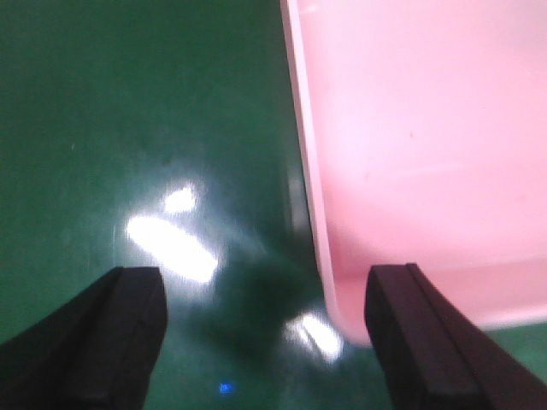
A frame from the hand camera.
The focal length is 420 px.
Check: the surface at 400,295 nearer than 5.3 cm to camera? No
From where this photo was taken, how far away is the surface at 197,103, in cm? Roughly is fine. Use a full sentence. The surface at 197,103 sits 28 cm from the camera.
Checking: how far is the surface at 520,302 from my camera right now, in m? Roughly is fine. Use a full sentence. Relative to the camera, the surface at 520,302 sits at a depth of 0.18 m.
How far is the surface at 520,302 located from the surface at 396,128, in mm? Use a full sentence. The distance of the surface at 520,302 from the surface at 396,128 is about 128 mm.
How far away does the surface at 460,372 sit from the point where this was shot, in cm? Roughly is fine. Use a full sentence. The range from the camera to the surface at 460,372 is 7 cm.
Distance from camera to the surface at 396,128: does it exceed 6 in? Yes
